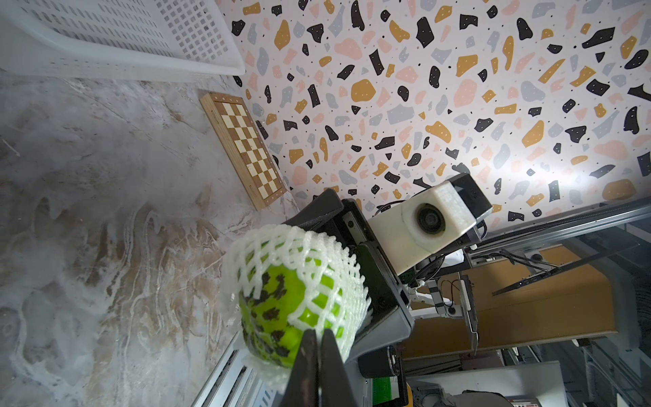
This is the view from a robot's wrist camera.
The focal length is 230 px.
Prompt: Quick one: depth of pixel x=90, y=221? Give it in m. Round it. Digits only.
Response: 0.24

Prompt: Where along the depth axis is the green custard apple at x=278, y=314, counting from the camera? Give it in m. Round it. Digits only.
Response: 0.10

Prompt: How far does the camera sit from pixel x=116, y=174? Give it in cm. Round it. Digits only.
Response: 28

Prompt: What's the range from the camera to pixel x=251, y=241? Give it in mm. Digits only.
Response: 121

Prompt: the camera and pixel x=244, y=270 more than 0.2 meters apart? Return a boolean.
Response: false

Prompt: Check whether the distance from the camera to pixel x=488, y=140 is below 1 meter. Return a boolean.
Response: true

